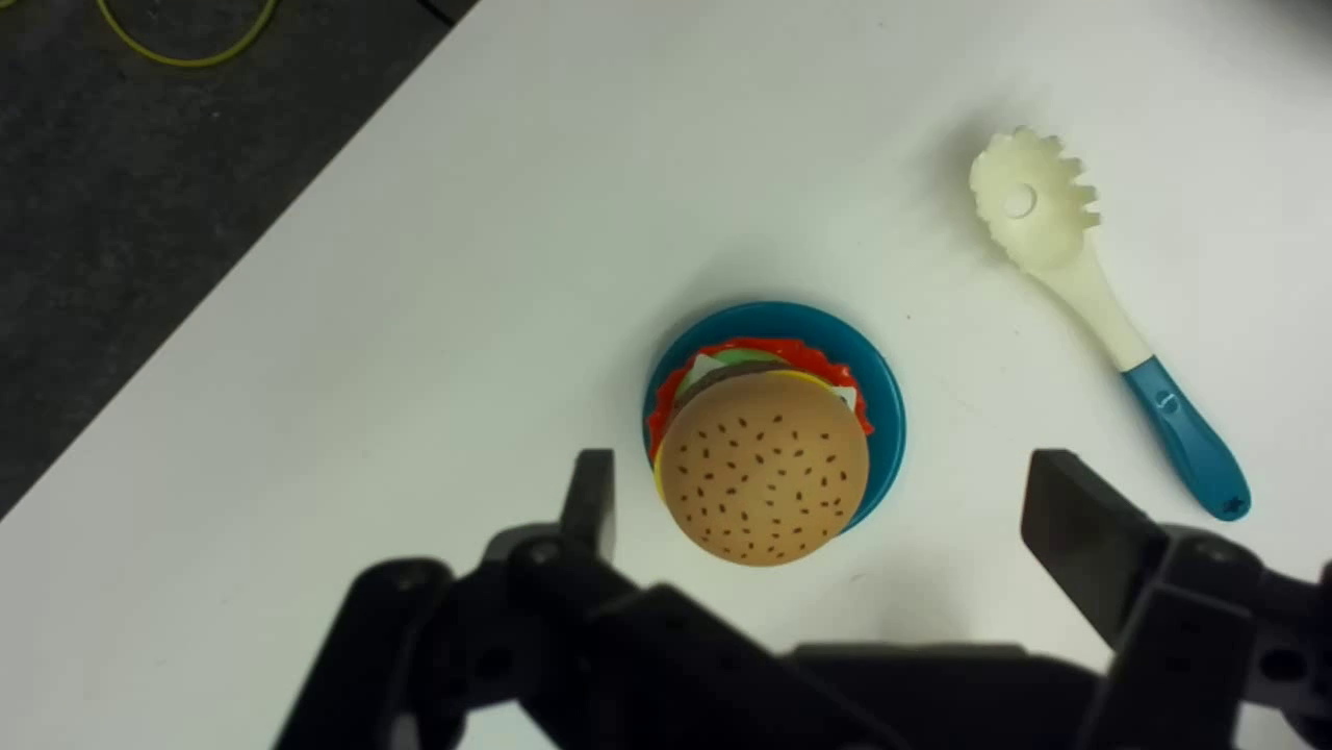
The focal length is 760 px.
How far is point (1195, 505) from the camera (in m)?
0.287
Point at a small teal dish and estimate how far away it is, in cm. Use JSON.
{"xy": [888, 422], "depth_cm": 28.3}
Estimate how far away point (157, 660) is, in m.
0.375
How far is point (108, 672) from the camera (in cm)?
38.2
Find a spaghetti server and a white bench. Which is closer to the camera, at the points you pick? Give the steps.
Spaghetti server: pixel (1097, 310), depth ≈ 26.5 cm
White bench: pixel (436, 313), depth ≈ 31.2 cm
Depths: 26.5 < 31.2
Answer: spaghetti server
